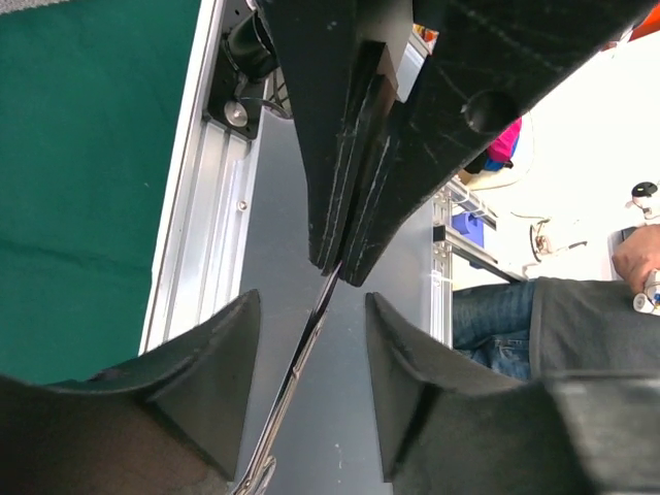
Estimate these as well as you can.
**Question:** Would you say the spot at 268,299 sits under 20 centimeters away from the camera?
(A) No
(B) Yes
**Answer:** A

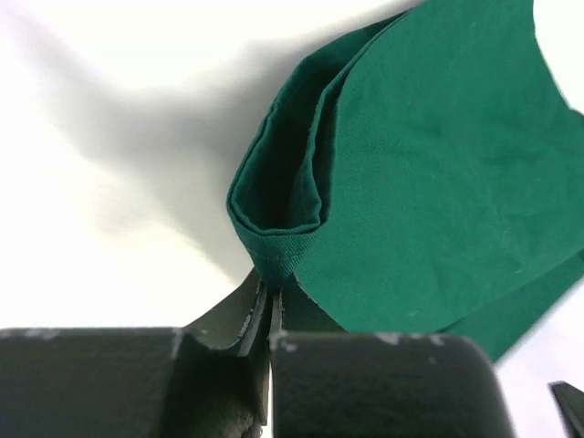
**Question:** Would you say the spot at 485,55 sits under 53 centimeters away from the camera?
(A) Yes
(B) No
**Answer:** A

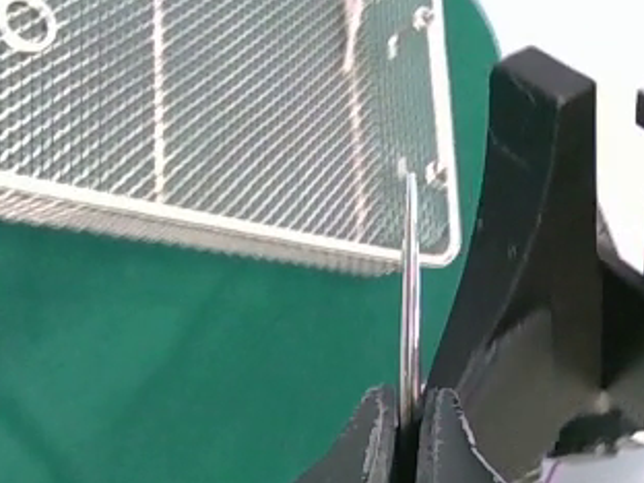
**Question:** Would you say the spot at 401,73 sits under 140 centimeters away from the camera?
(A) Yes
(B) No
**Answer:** A

